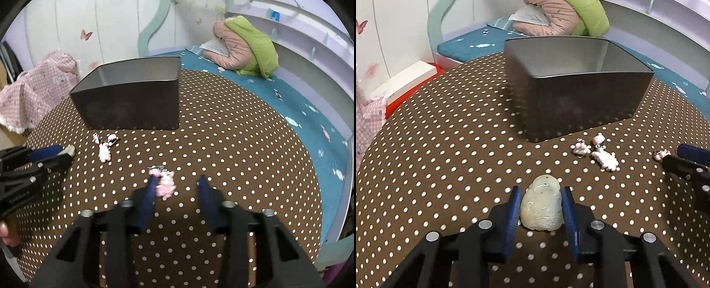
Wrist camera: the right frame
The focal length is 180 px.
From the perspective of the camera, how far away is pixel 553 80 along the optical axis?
11.6cm

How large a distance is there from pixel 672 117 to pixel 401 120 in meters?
0.388

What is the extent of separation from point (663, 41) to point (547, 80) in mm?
1608

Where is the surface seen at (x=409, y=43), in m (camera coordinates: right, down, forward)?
(-0.888, -0.715, 0.870)

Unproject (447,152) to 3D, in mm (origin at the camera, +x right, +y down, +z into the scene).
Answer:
(-81, 8, 153)

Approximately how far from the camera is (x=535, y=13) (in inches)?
41.46

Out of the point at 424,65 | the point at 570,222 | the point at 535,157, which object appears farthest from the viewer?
the point at 424,65

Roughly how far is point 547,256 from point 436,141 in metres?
0.147

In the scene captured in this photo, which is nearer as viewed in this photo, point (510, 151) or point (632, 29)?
point (510, 151)

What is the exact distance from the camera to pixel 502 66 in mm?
260

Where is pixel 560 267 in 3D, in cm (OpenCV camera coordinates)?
(1.8, 8.3, 9.7)

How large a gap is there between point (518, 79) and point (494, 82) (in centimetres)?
9.8

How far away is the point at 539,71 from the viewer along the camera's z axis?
0.690ft

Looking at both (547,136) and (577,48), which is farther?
(577,48)

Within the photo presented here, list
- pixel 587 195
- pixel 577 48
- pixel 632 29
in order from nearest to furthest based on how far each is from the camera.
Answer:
pixel 587 195
pixel 577 48
pixel 632 29

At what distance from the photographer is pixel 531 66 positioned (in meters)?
0.202

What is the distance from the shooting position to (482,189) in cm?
13.3

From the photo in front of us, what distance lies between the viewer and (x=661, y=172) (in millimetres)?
147

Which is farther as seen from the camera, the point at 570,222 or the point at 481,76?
the point at 481,76

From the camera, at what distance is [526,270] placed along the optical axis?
0.315 ft

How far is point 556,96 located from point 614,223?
0.109 meters

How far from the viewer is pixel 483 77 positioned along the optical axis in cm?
23.7

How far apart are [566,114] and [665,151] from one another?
0.422 ft
